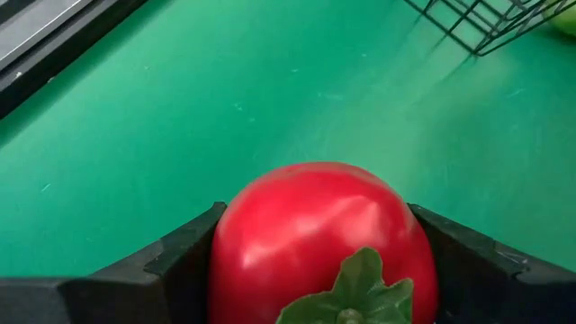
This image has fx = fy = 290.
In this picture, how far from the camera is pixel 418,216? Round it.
about 4 inches
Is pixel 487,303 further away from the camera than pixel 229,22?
no
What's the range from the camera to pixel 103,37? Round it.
about 9 inches
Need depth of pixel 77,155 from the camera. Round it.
about 8 inches
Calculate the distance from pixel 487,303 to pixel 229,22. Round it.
about 10 inches
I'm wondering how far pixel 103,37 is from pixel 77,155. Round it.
about 4 inches
